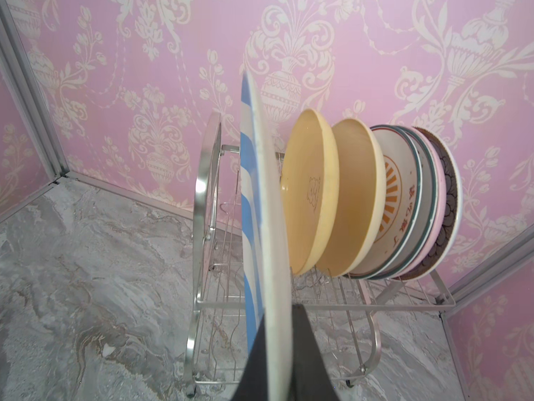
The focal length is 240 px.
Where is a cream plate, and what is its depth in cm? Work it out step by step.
Pixel: (400, 152)
Opposite edges: (380, 270), (400, 131)
Size in pixels = √((400 − 380)² + (270 − 131)²) = 140 px
True size ≈ 15.7 cm
Depth = focal length × true size / size in pixels = 240 × 15.7 / 140 = 26.9 cm
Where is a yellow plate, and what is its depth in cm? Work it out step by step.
Pixel: (359, 154)
Opposite edges: (345, 272), (363, 124)
Size in pixels = √((363 − 345)² + (272 − 124)²) = 149 px
True size ≈ 15.7 cm
Depth = focal length × true size / size in pixels = 240 × 15.7 / 149 = 25.3 cm
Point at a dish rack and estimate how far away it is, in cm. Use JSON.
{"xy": [222, 349], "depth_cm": 48.2}
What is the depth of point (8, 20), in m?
0.50
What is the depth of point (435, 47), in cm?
38.1
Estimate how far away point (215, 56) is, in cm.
46.1
